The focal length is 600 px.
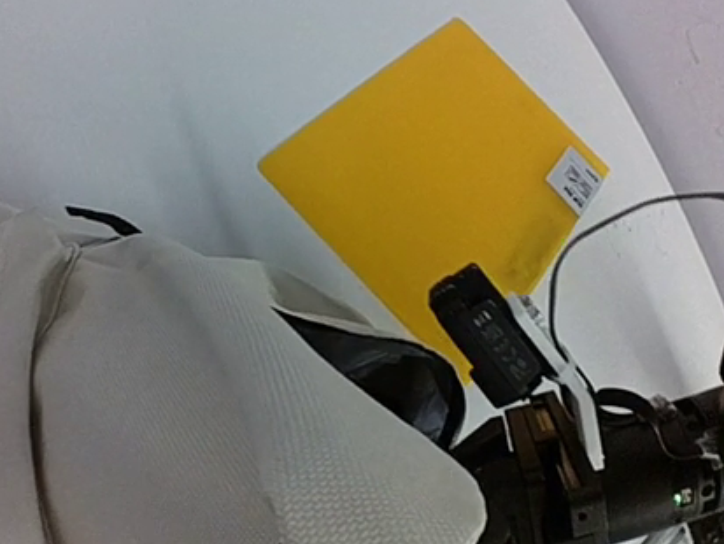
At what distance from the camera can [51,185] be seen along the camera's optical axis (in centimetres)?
37.3

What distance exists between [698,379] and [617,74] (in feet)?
1.354

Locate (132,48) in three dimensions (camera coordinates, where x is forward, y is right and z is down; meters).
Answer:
(0.429, -0.183, -0.177)

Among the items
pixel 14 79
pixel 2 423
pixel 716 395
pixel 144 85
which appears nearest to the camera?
pixel 2 423

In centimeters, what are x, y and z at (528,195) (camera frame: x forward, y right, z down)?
(56.6, 16.3, -7.3)

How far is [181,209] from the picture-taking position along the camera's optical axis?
1.352 feet

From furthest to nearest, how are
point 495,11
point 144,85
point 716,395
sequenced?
point 495,11, point 144,85, point 716,395

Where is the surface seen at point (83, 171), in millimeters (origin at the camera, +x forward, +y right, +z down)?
(387, -197, -69)

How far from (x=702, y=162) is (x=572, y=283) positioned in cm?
30.4

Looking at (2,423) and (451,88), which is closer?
(2,423)

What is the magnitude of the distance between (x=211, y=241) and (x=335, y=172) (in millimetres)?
121

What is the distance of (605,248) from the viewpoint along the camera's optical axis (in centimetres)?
60.2

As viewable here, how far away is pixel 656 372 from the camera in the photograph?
1.920 ft

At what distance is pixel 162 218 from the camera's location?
40.4 cm

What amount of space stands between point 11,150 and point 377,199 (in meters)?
0.289

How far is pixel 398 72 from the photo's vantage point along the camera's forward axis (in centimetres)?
54.1

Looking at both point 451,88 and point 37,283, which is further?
point 451,88

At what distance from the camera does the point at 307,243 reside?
44.9 centimetres

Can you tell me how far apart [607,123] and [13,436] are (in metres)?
0.687

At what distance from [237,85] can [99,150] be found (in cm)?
12.8

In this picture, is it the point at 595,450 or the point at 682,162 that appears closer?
the point at 595,450

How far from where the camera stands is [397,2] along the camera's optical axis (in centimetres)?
57.3

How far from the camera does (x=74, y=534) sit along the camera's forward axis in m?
0.176
